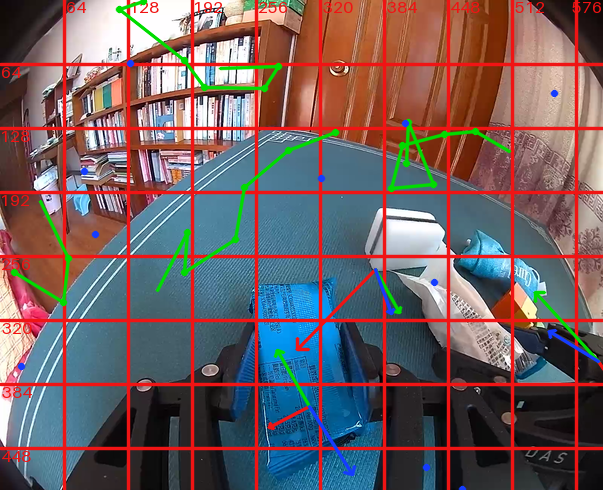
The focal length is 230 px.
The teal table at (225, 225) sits 20.9 centimeters from the camera.
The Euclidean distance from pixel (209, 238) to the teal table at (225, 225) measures 2.2 centimeters.
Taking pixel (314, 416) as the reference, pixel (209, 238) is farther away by 11.3 centimeters.
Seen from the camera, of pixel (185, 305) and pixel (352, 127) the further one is pixel (352, 127).
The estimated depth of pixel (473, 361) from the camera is 9.0 centimeters.
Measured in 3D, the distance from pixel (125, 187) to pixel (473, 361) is 164.3 centimeters.
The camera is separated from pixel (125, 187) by 107.7 centimeters.
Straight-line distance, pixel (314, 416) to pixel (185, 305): 11.4 centimeters.
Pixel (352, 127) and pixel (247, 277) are 89.1 centimeters apart.
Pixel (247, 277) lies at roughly 17.0 centimeters from the camera.
